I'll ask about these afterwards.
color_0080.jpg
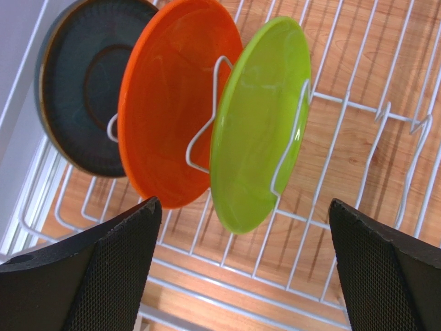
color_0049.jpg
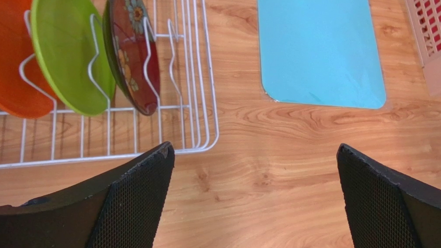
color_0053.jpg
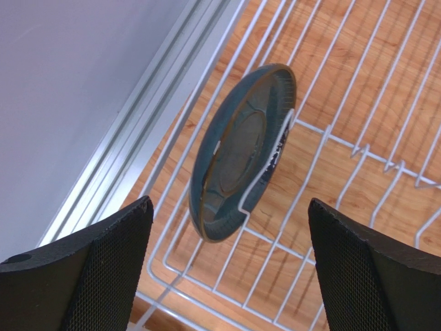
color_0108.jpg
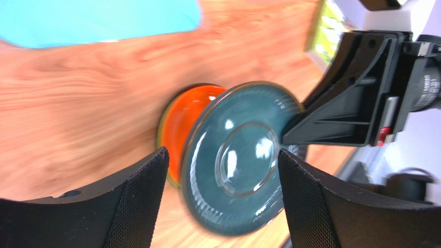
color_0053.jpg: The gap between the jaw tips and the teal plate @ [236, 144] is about 2.8 inches.
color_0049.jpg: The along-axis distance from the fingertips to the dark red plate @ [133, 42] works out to 7.1 inches.
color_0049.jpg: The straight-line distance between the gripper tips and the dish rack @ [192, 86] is 11.9 inches.
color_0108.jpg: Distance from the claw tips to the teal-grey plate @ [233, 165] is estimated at 2.0 inches.
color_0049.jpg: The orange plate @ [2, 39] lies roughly 11.3 inches from the fingertips.
